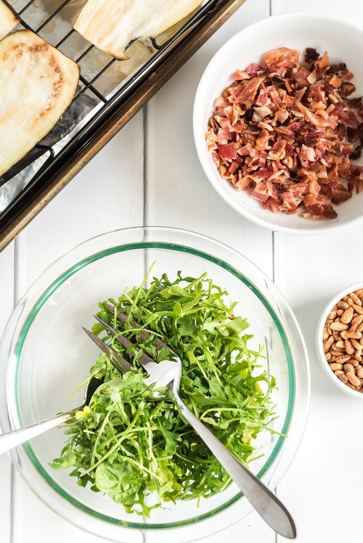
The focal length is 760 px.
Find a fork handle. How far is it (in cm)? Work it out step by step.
Position in the image: (244, 478)
Edge pixels: (175, 397), (295, 537)
Size in pixels = sqrt((295 - 175)**2 + (537 - 397)**2) = 184 px
Actual size ~ 11.6 cm
Distance = focal length * actual size / size in pixels = 760 * 11.6 / 184 = 47.9 cm
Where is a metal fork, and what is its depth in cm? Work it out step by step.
Position in the image: (216, 447)
Edge pixels: (106, 303), (294, 538)
Size in pixels = sqrt((294 - 106)**2 + (538 - 303)**2) = 301 px
Actual size ~ 19.4 cm
Distance = focal length * actual size / size in pixels = 760 * 19.4 / 301 = 49.0 cm
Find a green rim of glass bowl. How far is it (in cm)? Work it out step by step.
Position in the image: (184, 250)
Edge pixels: (154, 241), (156, 528)
Size in pixels = sqrt((156 - 154)**2 + (528 - 241)**2) = 287 px
Actual size ~ 22.0 cm
Distance = focal length * actual size / size in pixels = 760 * 22.0 / 287 = 58.3 cm
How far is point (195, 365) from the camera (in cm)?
54.6
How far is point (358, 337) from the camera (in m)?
0.628
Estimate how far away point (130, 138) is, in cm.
64.6
